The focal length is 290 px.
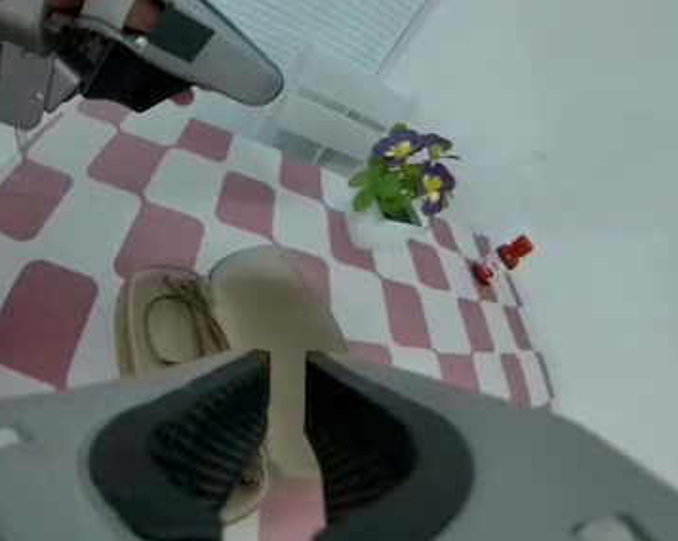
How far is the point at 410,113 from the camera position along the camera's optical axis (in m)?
0.731

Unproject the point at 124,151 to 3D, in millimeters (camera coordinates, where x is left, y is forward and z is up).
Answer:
(221, 228, 117)

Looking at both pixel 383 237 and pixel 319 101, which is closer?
pixel 383 237

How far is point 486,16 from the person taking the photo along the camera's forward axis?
1.712 feet

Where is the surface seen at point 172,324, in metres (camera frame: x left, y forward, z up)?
(0.119, 0.191, -0.044)

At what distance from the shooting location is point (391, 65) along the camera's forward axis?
62.6 centimetres

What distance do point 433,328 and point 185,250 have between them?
296 mm

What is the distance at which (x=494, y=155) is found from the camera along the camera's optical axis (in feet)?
2.167

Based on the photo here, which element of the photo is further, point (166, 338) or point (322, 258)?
point (322, 258)

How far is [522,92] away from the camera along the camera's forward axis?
58.5 cm

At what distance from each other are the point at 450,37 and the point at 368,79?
24.4cm

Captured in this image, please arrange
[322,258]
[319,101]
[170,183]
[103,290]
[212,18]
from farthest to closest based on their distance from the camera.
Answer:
[319,101]
[322,258]
[170,183]
[103,290]
[212,18]

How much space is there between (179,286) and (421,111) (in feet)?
2.630

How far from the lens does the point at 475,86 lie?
0.690 meters

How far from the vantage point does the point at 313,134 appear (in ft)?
2.424

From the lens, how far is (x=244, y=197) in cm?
29.5

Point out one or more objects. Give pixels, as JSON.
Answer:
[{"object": "raised lid", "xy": [261, 286]}]

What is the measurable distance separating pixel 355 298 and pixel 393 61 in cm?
64.6
